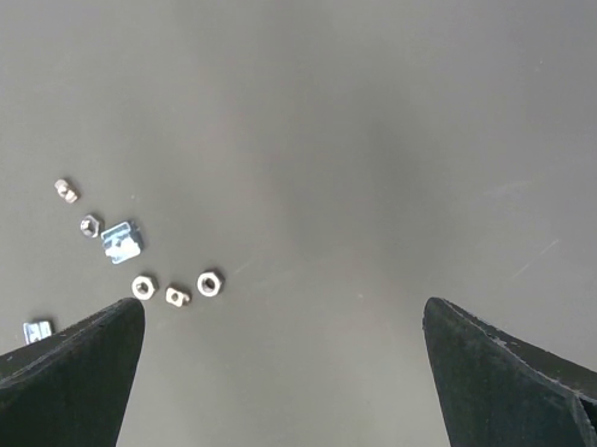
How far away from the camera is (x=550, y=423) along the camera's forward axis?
7.8 cm

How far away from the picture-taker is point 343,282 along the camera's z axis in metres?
0.246

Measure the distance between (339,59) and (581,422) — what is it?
0.650 ft

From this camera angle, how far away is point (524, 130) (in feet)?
0.711

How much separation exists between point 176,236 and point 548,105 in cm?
19.8

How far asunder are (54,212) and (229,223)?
11.4 cm

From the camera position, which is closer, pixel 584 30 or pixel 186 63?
pixel 584 30

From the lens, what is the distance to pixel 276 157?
0.808 ft

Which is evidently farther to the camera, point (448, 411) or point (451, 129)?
point (451, 129)

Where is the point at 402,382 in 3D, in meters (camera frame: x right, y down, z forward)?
(0.055, 0.084, 0.245)

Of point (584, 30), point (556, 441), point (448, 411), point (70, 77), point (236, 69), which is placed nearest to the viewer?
point (556, 441)

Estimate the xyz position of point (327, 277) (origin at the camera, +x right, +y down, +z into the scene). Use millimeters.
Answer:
(15, 29, 248)

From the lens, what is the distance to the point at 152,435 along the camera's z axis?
28.8 cm

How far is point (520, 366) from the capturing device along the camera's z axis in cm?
9.0

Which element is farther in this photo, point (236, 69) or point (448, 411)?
point (236, 69)

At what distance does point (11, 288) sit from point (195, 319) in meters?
0.131

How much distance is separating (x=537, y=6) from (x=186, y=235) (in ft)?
0.667

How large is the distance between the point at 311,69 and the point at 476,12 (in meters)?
0.079

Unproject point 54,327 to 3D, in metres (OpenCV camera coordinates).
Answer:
(-0.155, 0.066, 0.295)

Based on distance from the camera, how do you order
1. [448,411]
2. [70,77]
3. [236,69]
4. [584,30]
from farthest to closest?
[70,77] > [236,69] > [584,30] > [448,411]

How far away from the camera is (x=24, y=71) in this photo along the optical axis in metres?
0.277

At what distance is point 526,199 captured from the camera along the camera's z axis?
8.65 inches

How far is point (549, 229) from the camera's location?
219mm
